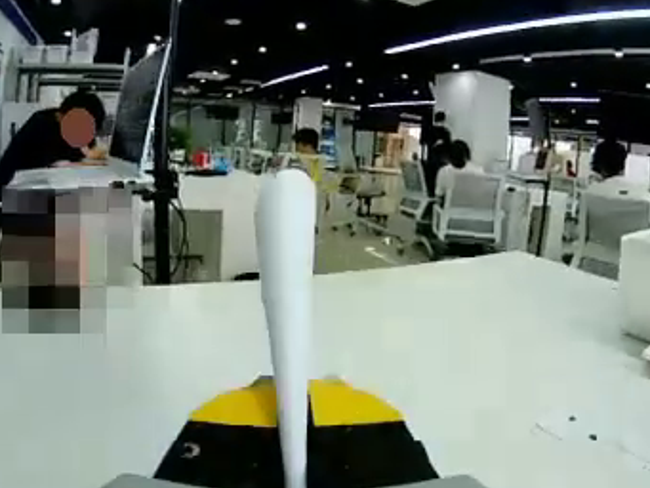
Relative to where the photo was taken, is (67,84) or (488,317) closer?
(488,317)

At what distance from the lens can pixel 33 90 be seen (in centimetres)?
378.4

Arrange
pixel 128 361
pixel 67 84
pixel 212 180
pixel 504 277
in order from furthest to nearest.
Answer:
pixel 67 84
pixel 212 180
pixel 504 277
pixel 128 361

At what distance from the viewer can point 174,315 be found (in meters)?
0.482

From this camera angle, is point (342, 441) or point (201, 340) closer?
point (342, 441)

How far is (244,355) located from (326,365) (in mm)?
88

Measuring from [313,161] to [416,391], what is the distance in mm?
2441

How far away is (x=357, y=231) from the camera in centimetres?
455.9

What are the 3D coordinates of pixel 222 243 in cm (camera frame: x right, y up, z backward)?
(-50.4, 0.0, -193.2)

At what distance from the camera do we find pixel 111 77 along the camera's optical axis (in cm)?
395.6

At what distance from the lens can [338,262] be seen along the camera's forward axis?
132.90 inches

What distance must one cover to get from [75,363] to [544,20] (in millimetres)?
4802

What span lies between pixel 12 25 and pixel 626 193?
5.597m

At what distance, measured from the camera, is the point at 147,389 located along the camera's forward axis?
1.070 ft

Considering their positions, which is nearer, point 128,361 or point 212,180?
point 128,361

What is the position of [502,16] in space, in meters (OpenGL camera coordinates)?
(2.098, 2.525, -3.731)

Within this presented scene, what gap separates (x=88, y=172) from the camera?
673 millimetres

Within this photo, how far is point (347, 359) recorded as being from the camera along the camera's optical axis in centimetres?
42.9

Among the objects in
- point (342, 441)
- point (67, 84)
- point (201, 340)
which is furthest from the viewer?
point (67, 84)

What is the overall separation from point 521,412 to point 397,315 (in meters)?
0.248

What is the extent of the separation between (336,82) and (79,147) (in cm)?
413.5

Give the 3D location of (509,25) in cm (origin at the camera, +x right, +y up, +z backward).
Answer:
(216.3, 239.4, -371.5)

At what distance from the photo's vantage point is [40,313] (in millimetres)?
397
